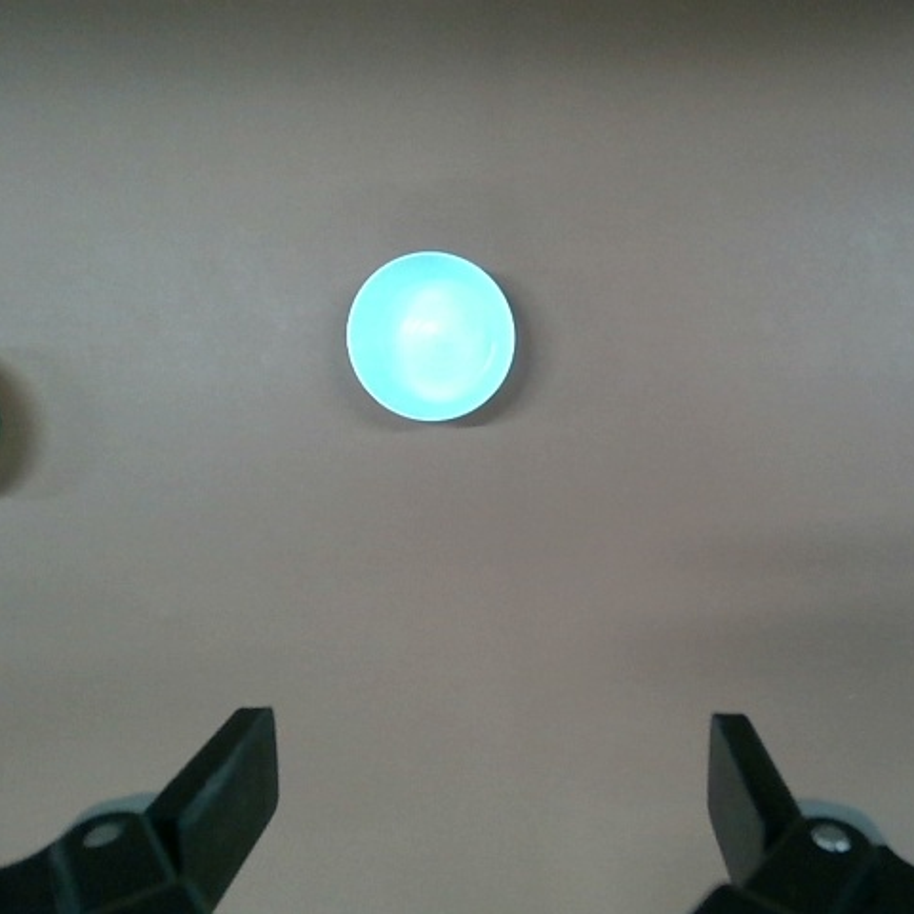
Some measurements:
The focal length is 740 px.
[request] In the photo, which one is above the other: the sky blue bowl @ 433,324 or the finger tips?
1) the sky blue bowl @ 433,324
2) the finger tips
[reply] 1
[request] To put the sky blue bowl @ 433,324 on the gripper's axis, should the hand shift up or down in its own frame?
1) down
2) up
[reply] 2
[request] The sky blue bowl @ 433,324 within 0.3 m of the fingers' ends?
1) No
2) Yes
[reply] 1
